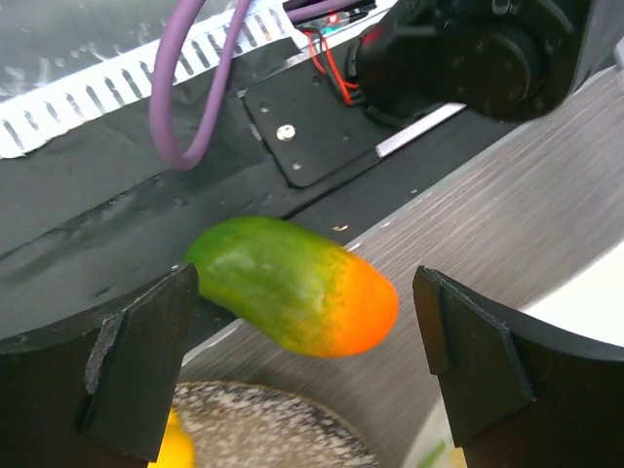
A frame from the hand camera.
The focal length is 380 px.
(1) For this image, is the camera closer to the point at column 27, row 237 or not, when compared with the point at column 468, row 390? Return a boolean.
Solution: false
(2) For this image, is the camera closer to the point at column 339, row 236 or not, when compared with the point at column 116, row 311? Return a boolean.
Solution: false
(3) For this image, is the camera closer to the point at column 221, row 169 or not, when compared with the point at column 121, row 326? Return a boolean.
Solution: false
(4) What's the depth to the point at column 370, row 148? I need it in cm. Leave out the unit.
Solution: 25.9
